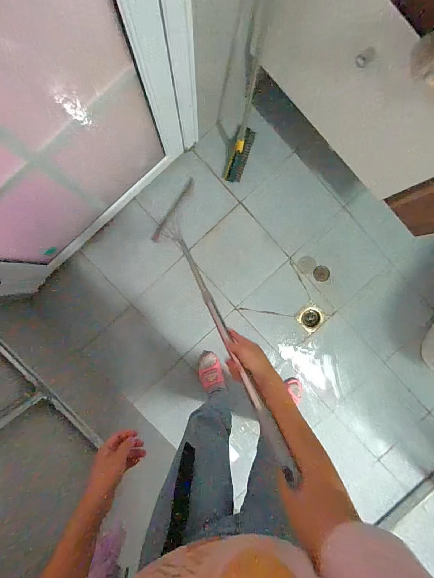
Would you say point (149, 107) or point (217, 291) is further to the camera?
point (217, 291)

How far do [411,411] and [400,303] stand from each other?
1.602ft

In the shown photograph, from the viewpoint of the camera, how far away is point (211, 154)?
1.187 metres

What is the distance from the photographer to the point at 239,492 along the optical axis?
0.744 meters

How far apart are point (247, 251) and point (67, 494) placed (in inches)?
38.67

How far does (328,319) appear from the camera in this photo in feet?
3.944

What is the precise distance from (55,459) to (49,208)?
0.717 metres

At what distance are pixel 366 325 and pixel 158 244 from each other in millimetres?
952

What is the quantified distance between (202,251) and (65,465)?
2.729ft

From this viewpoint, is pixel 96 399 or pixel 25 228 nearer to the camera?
pixel 25 228

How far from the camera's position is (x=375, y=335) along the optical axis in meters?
1.251

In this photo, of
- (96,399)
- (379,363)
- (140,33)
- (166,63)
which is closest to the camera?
(140,33)

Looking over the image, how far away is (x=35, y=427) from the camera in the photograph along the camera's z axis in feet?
2.461

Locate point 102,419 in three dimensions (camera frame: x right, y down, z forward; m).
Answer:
(-0.451, 0.515, 1.127)

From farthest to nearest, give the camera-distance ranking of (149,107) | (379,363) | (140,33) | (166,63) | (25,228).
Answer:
1. (379,363)
2. (25,228)
3. (149,107)
4. (166,63)
5. (140,33)

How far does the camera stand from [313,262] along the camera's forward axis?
1.189 m

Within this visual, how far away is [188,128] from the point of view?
99.5cm

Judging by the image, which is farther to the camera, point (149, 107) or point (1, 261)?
point (1, 261)

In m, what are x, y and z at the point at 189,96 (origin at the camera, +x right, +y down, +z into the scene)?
(-0.080, -0.556, 0.825)

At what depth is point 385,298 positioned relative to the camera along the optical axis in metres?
1.213

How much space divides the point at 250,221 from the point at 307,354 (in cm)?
60.9

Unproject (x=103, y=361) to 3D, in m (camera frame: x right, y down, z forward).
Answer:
(-0.461, 0.294, 1.165)

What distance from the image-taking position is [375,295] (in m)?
1.209
